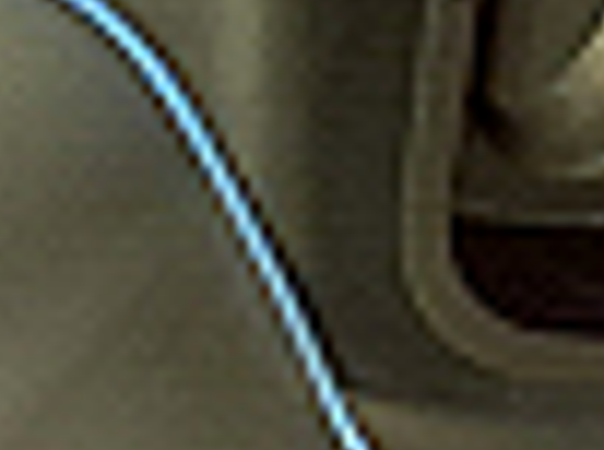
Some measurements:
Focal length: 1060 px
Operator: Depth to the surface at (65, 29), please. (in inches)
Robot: 8.3 inches
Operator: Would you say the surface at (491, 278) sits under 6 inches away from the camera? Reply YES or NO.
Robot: NO
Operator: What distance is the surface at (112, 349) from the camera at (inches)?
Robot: 8.8 inches
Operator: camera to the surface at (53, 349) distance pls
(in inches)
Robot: 8.7 inches
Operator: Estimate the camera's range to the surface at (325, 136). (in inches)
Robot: 8.6 inches
